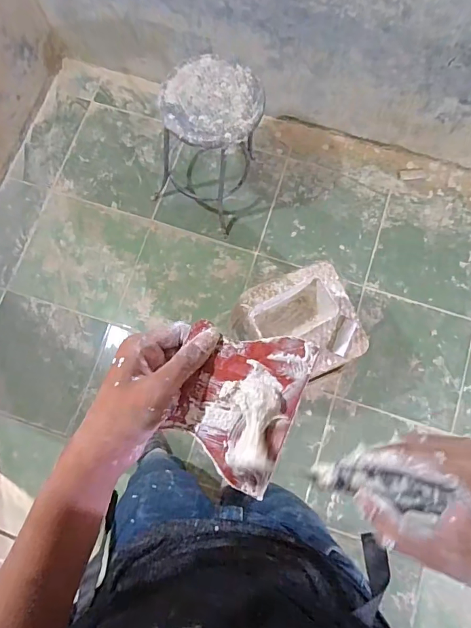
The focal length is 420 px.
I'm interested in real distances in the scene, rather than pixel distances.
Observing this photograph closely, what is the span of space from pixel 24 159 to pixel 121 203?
1.306 feet

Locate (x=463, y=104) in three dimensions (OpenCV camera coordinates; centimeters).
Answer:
(71.5, -66.0, 132.5)

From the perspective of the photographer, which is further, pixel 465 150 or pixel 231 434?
pixel 465 150

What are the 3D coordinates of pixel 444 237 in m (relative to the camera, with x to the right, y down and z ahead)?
(0.776, -0.284, 1.569)

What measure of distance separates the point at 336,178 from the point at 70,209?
98.8 cm

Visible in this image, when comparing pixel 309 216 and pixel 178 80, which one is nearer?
pixel 178 80

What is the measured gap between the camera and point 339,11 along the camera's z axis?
44.61 inches

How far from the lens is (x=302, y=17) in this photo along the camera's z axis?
3.865 ft

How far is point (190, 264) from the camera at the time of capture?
1.49 meters

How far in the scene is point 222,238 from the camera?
1.52 metres

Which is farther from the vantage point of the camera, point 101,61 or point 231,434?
point 101,61

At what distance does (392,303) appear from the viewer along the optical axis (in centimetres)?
149.5

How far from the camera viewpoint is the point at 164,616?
0.32 m

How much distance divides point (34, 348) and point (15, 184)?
60.9 cm

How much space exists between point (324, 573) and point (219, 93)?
1098mm

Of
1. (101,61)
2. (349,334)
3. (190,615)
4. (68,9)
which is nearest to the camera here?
(190,615)

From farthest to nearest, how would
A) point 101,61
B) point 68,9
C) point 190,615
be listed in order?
1. point 101,61
2. point 68,9
3. point 190,615

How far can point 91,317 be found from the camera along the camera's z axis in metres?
1.46

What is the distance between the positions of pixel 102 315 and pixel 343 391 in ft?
2.87

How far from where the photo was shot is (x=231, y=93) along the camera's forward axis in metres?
1.11

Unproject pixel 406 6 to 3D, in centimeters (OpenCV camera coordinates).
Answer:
(44.3, -79.5, 108.9)

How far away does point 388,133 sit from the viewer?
1548mm

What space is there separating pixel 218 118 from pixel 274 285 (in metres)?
0.46
